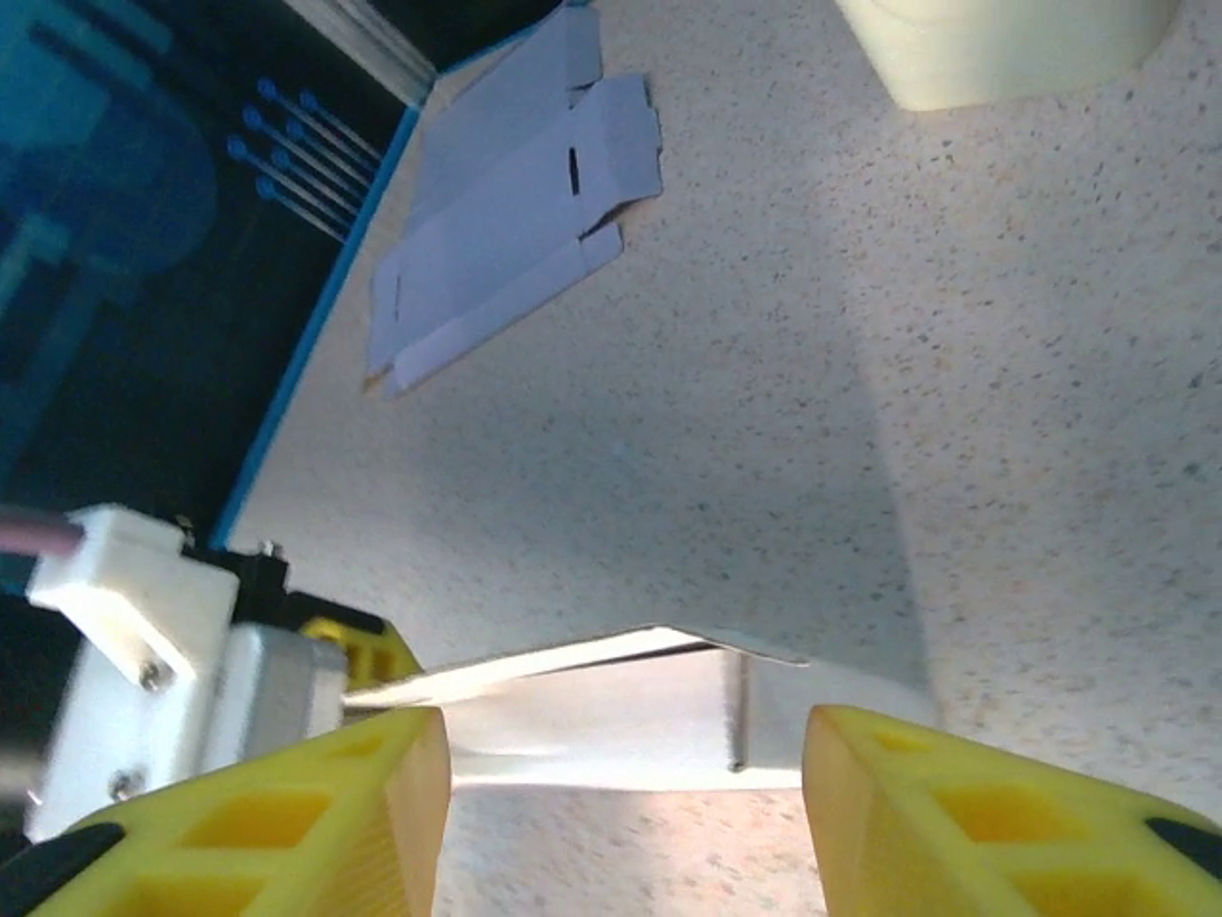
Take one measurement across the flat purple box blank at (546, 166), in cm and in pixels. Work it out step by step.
Actual span ≈ 30.0 cm
Edges: (370, 320), (646, 80)
Apparent span = √((646 − 370)² + (320 − 80)²) = 366 px
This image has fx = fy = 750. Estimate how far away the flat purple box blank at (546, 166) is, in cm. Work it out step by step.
Distance = focal length × actual span / apparent span = 750 × 30.0 / 366 = 61.5 cm
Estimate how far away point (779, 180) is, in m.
0.41
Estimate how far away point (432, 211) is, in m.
0.67
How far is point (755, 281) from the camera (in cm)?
39.6
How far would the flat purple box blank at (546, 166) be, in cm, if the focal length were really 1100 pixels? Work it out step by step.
Distance = focal length × actual span / apparent span = 1100 × 30.0 / 366 = 90.2 cm
